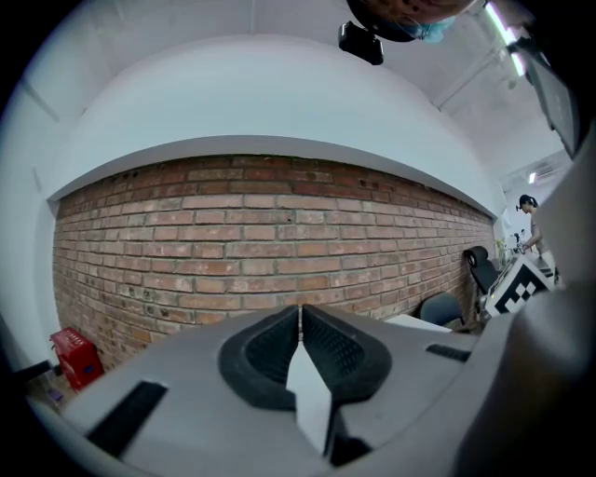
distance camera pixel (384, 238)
55.8 centimeters
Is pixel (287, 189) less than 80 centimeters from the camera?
Yes
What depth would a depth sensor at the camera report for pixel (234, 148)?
41.0 centimeters
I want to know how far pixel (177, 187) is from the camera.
42.5 centimeters
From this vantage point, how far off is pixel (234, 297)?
41.5 centimeters
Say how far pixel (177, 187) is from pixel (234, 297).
46.6 centimeters
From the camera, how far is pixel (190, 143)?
34.2 centimeters
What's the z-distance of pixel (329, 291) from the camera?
47.7 centimeters
